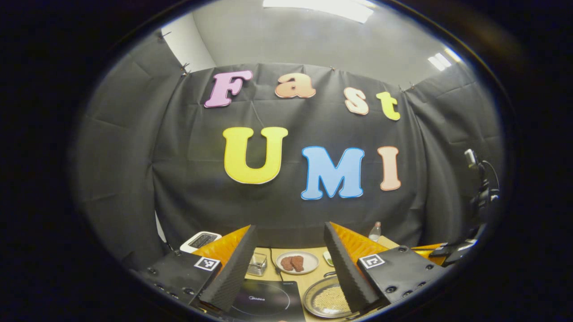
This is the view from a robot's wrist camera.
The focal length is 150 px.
From this vantage point, how far off is the spot at pixel (355, 243)?
A) 19 cm
B) 9 cm
C) 4 cm
D) 40 cm
B) 9 cm
Is the spot at pixel (290, 269) more distant from the camera than 100 cm?
A) No
B) Yes
A) No
Looking at this photo, what's the depth of the spot at pixel (394, 97)?
A) 188 cm
B) 95 cm
B) 95 cm
